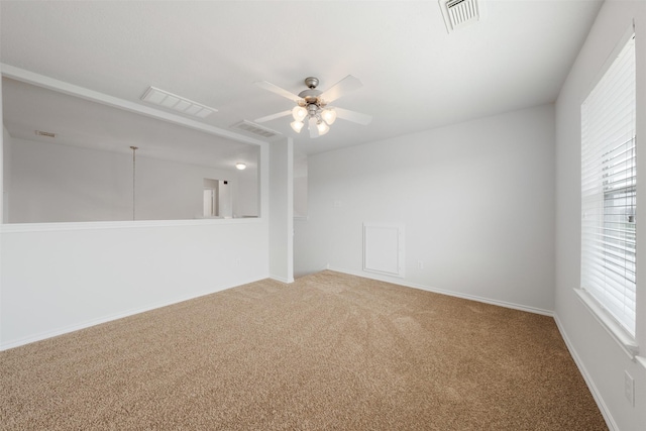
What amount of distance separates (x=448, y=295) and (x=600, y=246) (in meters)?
2.00

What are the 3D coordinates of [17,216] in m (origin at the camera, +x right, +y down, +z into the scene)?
(-5.05, 0.02, 4.06)

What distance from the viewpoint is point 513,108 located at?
2871mm

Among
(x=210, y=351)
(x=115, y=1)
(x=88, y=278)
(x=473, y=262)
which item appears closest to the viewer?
(x=115, y=1)

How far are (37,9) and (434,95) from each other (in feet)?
9.99

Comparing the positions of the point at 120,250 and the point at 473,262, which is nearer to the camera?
the point at 120,250

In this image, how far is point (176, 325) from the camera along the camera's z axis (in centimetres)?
252

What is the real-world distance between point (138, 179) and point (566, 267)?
7231 millimetres

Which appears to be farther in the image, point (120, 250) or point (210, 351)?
point (120, 250)

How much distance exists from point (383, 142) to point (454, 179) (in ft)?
4.24

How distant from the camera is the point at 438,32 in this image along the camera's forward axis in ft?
5.41

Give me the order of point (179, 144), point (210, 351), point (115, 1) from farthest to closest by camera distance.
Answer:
point (179, 144)
point (210, 351)
point (115, 1)

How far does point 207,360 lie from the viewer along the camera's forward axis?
193cm

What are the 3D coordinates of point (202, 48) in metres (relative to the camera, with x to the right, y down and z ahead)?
(-0.89, -1.23, 1.82)

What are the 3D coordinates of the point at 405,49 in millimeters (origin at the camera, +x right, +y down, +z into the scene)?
(609, -1226, 1819)

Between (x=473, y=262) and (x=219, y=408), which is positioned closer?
(x=219, y=408)

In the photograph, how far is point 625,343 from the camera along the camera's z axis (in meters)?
1.17

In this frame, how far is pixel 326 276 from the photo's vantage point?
4387 mm

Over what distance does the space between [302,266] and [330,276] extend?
1.24 meters

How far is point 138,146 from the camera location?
463 cm

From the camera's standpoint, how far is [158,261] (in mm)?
3066

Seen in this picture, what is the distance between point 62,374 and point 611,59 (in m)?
4.06

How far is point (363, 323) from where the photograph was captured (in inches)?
101
